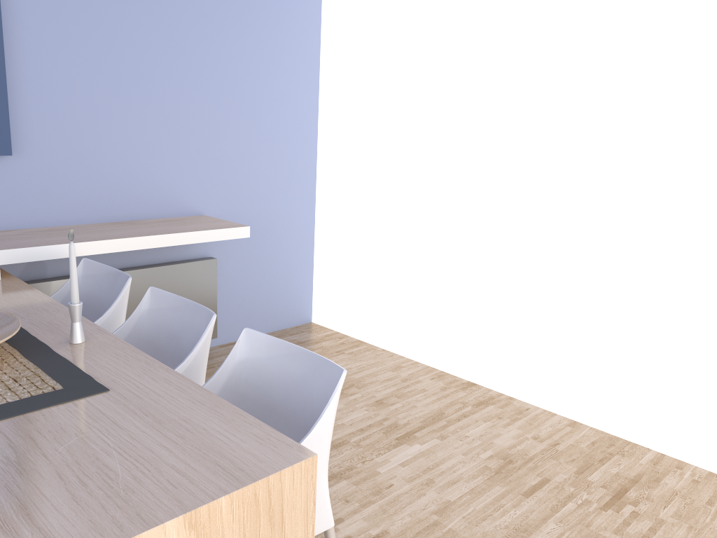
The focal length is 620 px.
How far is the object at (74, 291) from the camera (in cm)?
185.6
